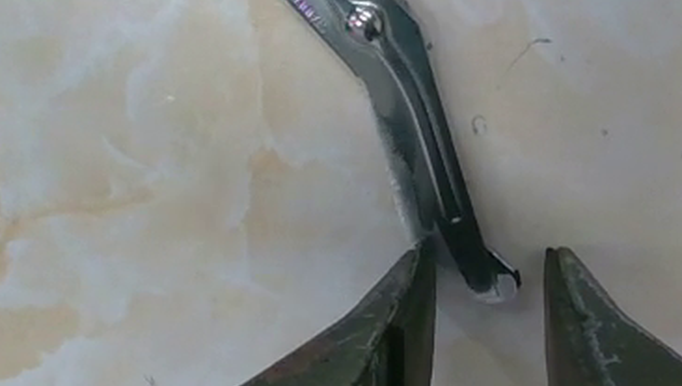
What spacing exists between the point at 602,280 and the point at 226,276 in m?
0.071

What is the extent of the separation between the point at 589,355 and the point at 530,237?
5.4 cm

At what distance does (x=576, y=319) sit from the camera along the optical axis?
105 millimetres

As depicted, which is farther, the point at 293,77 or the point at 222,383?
the point at 222,383

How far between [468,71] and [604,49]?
23 mm

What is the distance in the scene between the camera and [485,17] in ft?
0.432

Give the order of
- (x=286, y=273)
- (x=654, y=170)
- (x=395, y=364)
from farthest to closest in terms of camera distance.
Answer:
(x=286, y=273)
(x=654, y=170)
(x=395, y=364)

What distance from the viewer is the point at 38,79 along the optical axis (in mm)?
153

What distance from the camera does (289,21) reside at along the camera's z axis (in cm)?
13.9

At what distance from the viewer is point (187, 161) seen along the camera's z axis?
0.503 feet

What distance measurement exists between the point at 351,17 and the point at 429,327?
5.5 cm

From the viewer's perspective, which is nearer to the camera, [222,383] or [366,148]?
[366,148]

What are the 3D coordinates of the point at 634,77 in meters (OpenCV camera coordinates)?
(0.050, -0.020, 0.130)

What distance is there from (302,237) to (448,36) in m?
0.047

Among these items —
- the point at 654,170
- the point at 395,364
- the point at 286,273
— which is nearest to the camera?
the point at 395,364

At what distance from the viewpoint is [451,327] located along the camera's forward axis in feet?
0.512

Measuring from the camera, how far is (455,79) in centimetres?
13.7

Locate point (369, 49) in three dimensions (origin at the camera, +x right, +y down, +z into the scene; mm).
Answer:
(5, -24, 137)

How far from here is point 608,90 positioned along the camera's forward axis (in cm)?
13.2

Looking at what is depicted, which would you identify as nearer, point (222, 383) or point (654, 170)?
point (654, 170)

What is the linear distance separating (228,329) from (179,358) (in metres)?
0.013

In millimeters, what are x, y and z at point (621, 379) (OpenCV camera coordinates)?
(31, 21, 85)

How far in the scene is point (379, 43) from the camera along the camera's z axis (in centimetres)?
13.6
